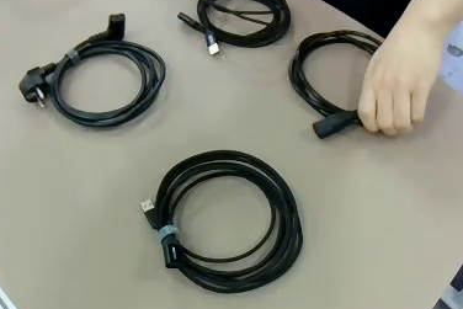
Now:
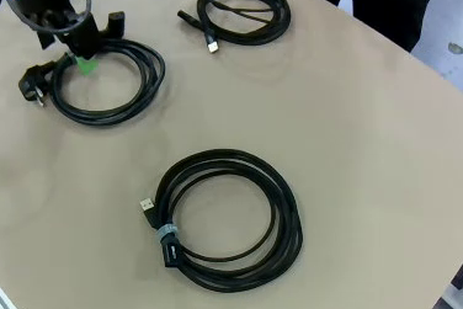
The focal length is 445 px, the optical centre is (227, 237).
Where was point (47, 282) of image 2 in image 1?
[48, 283]
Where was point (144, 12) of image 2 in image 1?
[145, 15]
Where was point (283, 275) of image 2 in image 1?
[284, 275]
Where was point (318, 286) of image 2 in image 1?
[318, 287]
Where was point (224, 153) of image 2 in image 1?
[225, 154]
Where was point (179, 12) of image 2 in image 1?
[179, 14]
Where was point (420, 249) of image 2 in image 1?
[420, 250]
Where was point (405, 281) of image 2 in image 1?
[405, 282]
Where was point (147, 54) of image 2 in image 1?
[147, 56]
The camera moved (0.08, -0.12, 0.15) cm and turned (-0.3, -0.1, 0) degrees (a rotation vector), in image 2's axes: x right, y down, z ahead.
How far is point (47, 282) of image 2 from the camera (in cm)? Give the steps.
In image 1: (48, 283)
Lens distortion: too large to triangulate
Estimated depth: about 44.9 cm
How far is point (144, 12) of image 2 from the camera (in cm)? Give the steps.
In image 1: (145, 15)
Lens distortion: too large to triangulate
Estimated depth: about 59.4 cm
